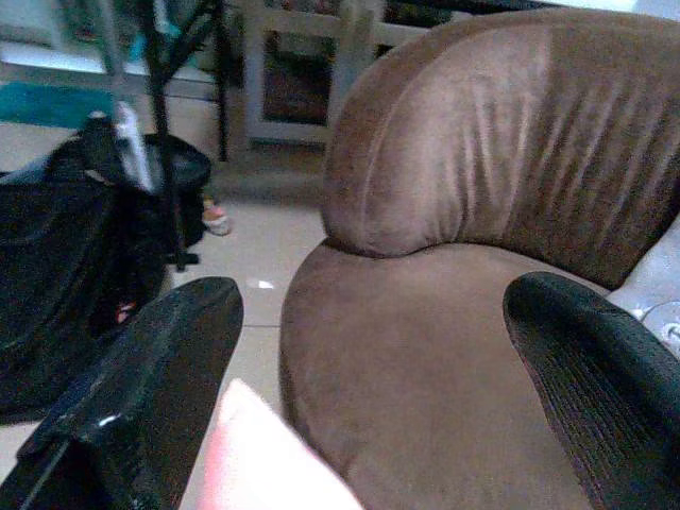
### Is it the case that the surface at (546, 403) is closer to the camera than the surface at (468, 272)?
yes

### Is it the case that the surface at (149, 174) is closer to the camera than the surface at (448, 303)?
no

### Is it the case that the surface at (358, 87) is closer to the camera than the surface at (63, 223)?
yes

